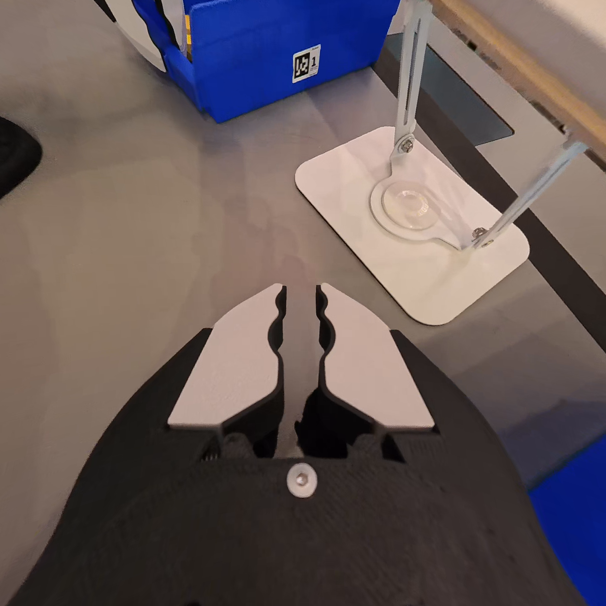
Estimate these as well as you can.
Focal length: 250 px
(1) At what distance from the camera does the spot at column 370, row 534 appear? No need to be exact. Don't use digits.
Solution: Four centimetres
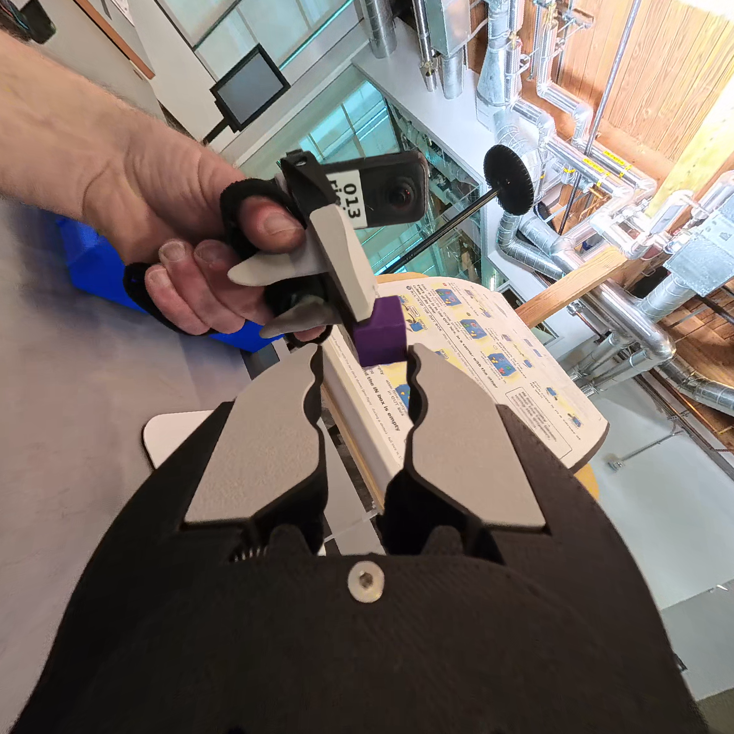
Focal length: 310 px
(2) At what distance from the camera does the spot at column 713, row 415 appear? No need to be exact. Don't use digits.
Solution: Two hundred ninety-three centimetres
